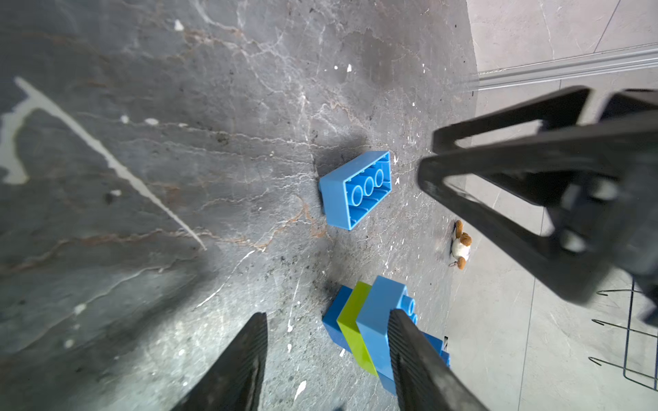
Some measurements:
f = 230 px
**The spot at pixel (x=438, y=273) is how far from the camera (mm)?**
494 millimeters

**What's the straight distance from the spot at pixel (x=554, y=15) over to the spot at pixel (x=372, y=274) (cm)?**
64.4 centimeters

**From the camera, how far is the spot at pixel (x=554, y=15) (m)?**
0.473 meters

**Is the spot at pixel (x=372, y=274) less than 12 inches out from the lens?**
yes

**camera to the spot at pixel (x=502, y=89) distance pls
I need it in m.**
0.671 meters

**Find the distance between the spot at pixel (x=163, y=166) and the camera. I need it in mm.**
85 millimeters

